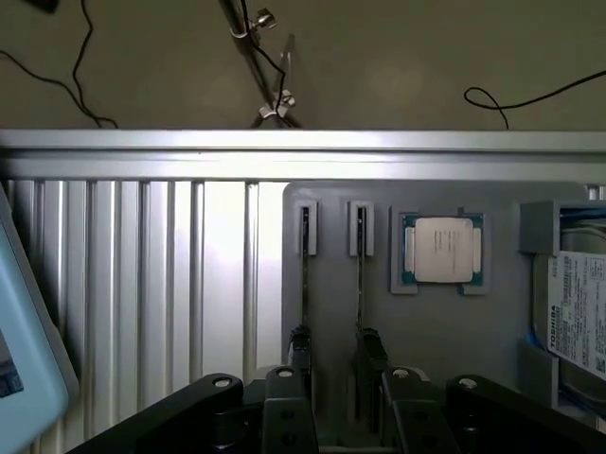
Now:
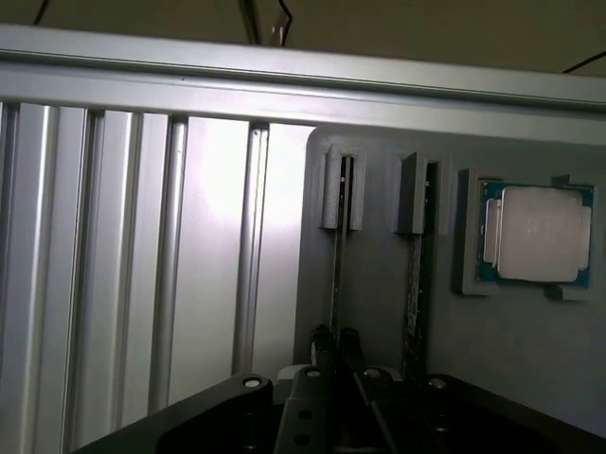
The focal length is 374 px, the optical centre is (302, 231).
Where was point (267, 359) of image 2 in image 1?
[265, 342]
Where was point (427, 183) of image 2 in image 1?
[359, 221]
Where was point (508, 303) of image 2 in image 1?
[430, 297]
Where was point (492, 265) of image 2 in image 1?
[412, 273]
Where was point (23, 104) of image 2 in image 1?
[98, 181]
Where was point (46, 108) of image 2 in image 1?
[113, 182]
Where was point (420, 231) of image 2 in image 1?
[356, 254]
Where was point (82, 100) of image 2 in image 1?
[135, 175]
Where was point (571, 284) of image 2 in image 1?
[469, 283]
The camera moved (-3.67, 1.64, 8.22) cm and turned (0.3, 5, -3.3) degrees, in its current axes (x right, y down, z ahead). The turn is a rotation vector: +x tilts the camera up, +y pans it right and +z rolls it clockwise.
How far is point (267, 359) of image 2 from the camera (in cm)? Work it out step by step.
Match in image 1: (265, 342)
Lens distortion: small
Corrected for the turn = (265, 342) rotated by (-0.3, -5, 3.3) degrees = (225, 342)
Disparity in x = 225 - 267 = -42 px
Pixels from centre = 225 - 302 = -77 px
Depth = (focal length * move right - pixels from centre * move ahead) / disparity = (374 * (-3.67) - (-77) * 8.22) / (-42) = (-1372.58 - (-632.94)) / (-42) = -739.64 / (-42) = 17.6 cm
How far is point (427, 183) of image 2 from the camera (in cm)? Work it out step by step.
Match in image 1: (359, 221)
Lens distortion: small
Corrected for the turn = (359, 221) rotated by (-0.3, -5, 3.3) degrees = (326, 225)
Disparity in x = 326 - 427 = -101 px
Pixels from centre = 326 - 302 = 24 px
Depth = (focal length * move right - pixels from centre * move ahead) / disparity = (374 * (-3.67) - 24 * 8.22) / (-101) = (-1372.58 - 197.28) / (-101) = -1569.86 / (-101) = 15.5 cm
